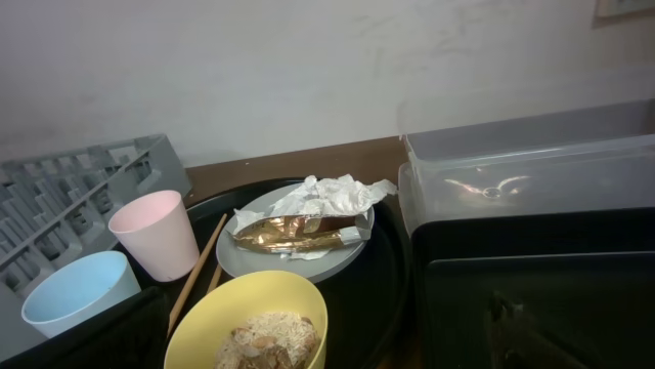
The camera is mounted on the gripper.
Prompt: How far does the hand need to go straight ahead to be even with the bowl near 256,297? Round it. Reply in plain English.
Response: Depth-wise, along the approach, the bowl near 256,297 lies in front of the fingers by 6 in.

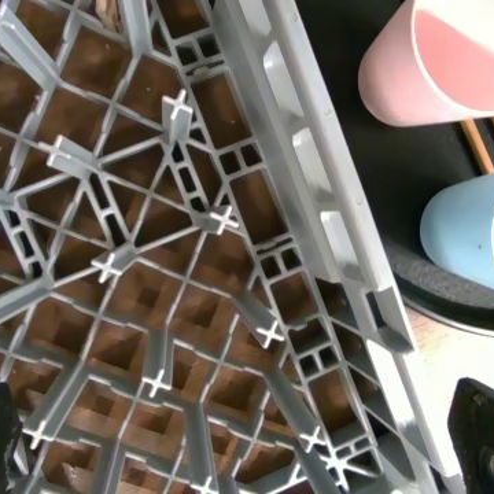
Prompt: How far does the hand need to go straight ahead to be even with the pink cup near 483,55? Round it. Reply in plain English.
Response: Depth-wise, along the approach, the pink cup near 483,55 lies in front of the fingers by 7 in.

